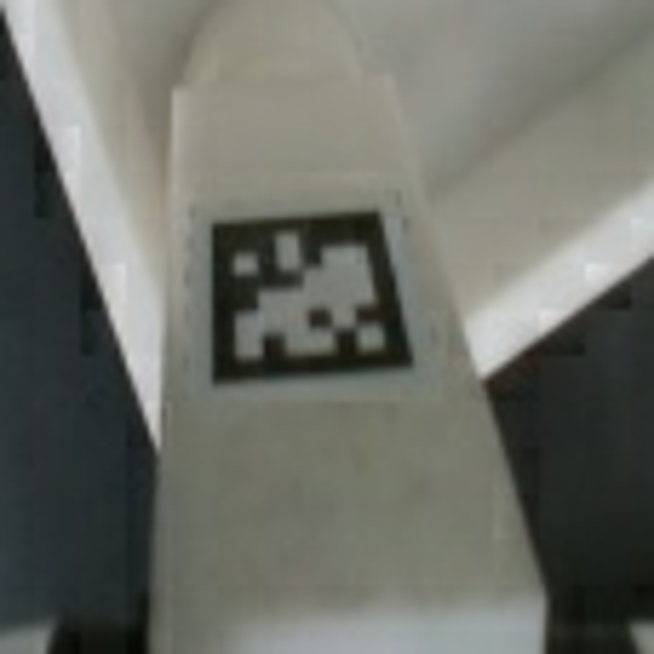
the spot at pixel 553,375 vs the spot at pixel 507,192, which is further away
The spot at pixel 553,375
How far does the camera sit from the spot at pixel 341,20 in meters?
Around 0.150 meters
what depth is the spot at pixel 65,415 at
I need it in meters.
Around 0.170 meters
